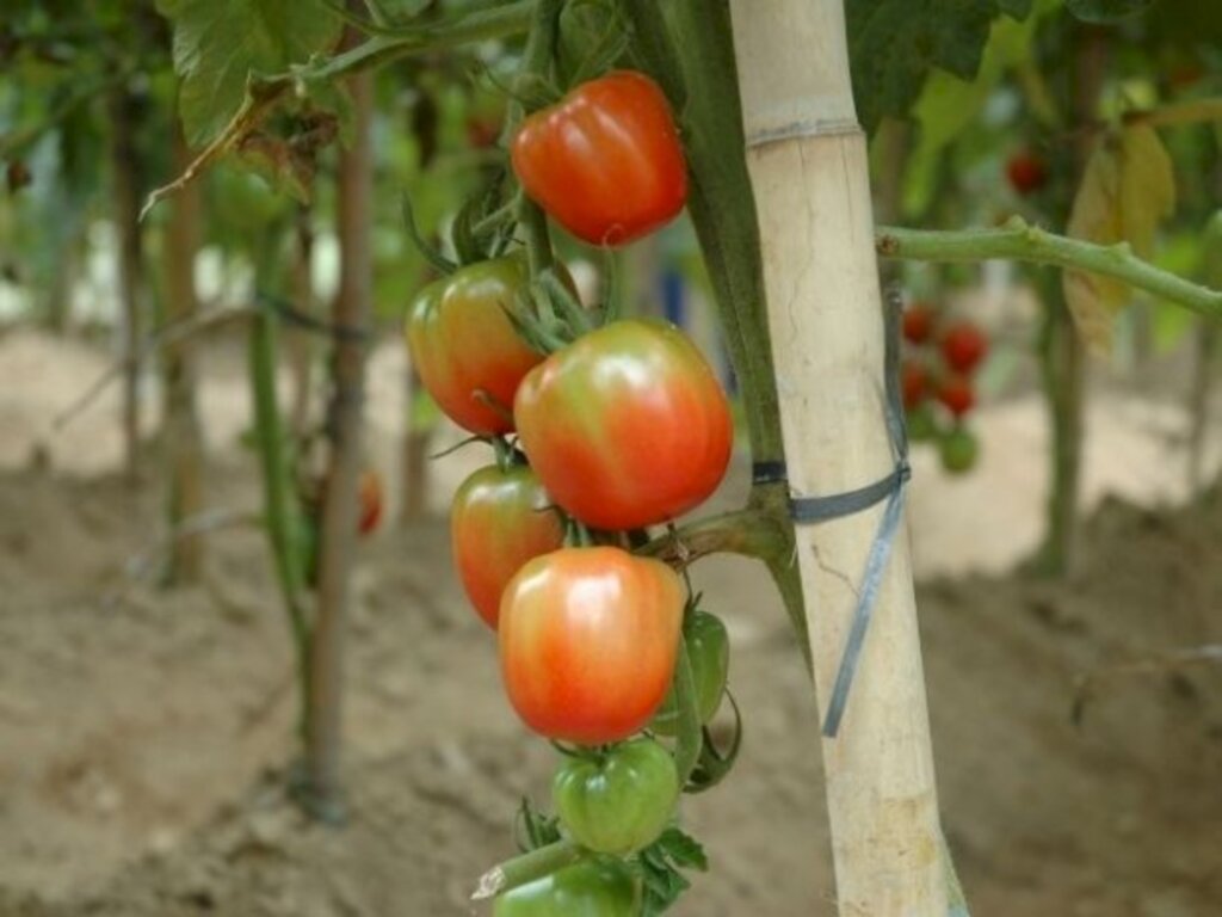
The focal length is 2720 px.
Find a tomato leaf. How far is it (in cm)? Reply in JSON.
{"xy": [1117, 217], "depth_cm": 115.9}
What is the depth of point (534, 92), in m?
0.842
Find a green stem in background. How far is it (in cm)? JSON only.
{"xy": [278, 493], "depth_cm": 153.0}
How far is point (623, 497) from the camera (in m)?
0.798
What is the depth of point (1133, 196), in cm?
116.1
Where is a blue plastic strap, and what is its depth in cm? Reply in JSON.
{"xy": [884, 522], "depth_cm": 81.5}
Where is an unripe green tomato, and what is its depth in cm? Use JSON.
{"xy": [617, 797], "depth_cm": 79.8}
